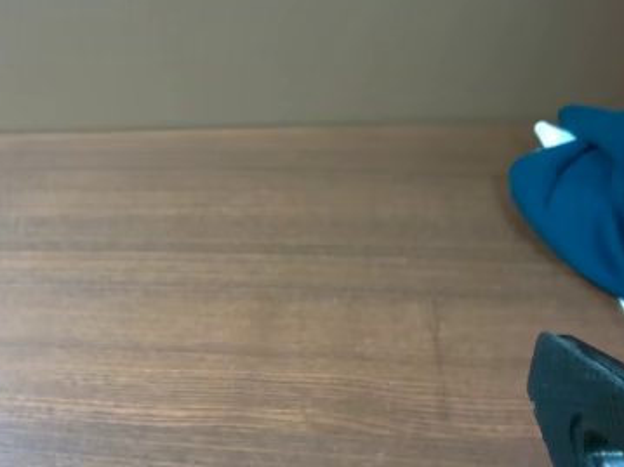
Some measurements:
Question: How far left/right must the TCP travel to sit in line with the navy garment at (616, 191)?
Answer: Roughly 23.9 cm right.

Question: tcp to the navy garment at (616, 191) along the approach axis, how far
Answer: 27.7 cm ahead.

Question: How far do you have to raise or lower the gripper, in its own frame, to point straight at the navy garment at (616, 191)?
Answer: Shift 11.7 cm down.

